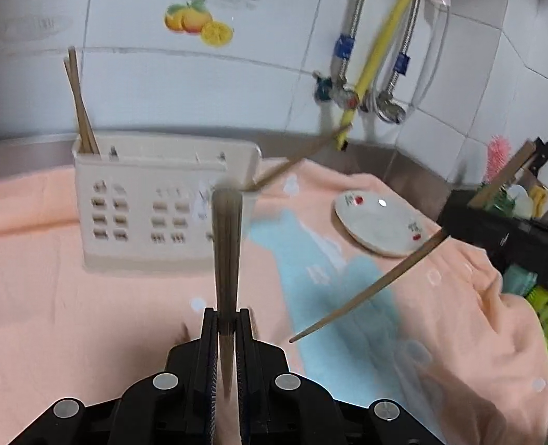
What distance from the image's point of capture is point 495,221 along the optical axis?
13.7 cm

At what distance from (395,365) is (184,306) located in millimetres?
253

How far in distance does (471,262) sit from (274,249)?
385 mm

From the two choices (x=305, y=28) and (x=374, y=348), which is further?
(x=305, y=28)

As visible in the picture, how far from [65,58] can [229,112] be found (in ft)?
0.838

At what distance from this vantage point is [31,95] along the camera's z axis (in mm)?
293

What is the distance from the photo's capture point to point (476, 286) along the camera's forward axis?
1.626 feet

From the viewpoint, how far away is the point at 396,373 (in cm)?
32.3

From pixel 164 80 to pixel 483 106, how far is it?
23.37 inches

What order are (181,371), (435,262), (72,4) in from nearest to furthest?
(181,371) → (72,4) → (435,262)

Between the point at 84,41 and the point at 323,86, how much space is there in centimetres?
37.7

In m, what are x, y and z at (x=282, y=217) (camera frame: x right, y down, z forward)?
(0.013, -0.009, 0.530)

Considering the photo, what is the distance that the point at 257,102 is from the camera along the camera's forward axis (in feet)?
1.577

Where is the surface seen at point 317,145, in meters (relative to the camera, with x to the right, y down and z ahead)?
(0.080, -0.138, 0.564)

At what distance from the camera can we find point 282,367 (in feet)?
0.285

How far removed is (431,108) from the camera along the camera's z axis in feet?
2.028

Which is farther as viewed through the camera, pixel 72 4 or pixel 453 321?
pixel 453 321

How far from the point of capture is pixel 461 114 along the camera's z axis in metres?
0.563

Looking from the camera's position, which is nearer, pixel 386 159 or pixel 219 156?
pixel 219 156

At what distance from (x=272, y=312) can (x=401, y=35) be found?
0.533 m

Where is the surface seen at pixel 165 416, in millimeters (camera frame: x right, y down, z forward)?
(-25, 48, 65)

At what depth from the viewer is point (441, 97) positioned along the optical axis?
0.589 metres

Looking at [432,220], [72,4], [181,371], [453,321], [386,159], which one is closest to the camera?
[181,371]
